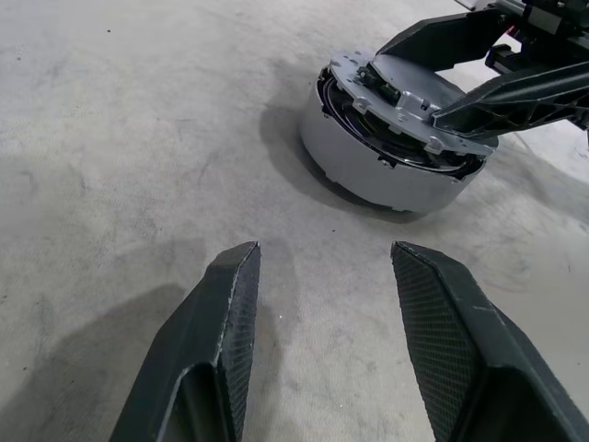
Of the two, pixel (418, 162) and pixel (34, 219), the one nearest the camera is pixel (34, 219).
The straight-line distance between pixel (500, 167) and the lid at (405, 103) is 12.7 centimetres.
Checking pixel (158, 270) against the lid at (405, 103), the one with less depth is pixel (158, 270).
